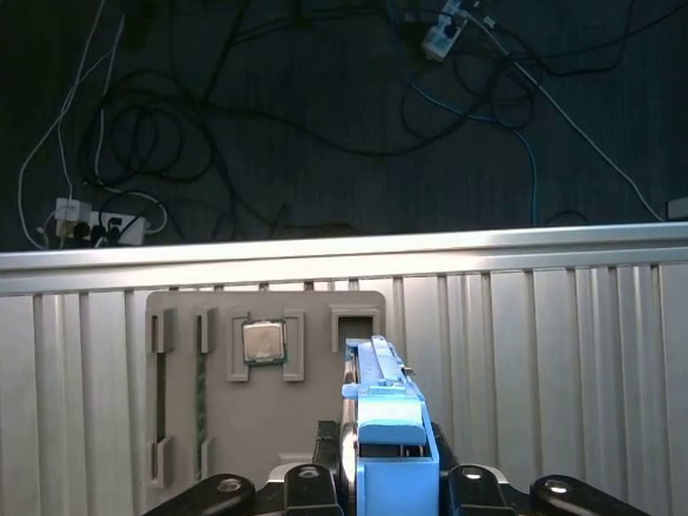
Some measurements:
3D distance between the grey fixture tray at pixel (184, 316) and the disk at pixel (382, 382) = 11.7 in
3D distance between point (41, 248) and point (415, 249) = 47.0 in
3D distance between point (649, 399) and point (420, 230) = 34.2 in
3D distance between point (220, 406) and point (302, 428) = 2.9 in
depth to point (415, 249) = 16.4 in
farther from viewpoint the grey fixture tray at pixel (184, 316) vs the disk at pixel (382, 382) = the grey fixture tray
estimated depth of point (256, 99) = 49.5 in
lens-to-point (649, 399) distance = 16.3 in
